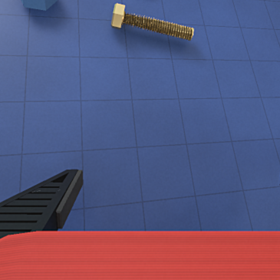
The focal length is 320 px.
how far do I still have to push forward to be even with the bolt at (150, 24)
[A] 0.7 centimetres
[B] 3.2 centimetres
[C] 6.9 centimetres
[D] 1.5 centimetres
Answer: C
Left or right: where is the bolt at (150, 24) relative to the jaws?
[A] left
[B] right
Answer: A
